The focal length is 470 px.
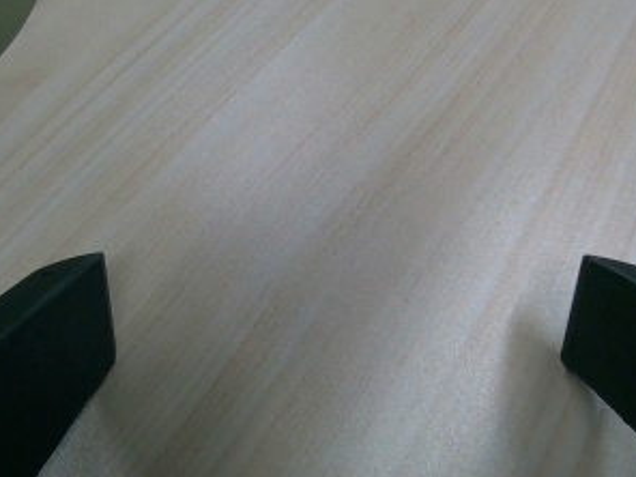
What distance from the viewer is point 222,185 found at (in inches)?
4.47

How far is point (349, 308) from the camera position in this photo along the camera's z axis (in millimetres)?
101

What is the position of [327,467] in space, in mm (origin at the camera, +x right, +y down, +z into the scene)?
(2, 43, 87)

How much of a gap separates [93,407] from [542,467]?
87 mm

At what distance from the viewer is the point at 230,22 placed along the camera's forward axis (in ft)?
0.46

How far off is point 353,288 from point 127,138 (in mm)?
70

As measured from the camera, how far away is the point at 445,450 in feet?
0.29

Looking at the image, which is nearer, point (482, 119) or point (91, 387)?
point (91, 387)

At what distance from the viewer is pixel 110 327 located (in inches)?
3.20

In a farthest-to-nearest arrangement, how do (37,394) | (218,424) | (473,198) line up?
(473,198) > (218,424) > (37,394)

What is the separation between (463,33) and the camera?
5.58 inches

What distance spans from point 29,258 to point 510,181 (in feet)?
0.38

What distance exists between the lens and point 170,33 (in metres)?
0.14

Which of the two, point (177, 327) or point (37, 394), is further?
point (177, 327)

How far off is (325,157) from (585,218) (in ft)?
0.21

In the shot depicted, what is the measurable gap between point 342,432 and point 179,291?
1.77 inches

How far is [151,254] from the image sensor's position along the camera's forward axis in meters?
0.10

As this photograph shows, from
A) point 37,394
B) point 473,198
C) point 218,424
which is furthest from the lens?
point 473,198

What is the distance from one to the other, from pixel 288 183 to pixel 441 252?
4.0cm

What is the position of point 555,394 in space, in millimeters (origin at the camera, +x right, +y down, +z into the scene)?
(48, 31, 95)

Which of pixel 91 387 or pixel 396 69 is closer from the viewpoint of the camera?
pixel 91 387

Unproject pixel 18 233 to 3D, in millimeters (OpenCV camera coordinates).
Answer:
(-70, -1, 105)

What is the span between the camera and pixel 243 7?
143 mm
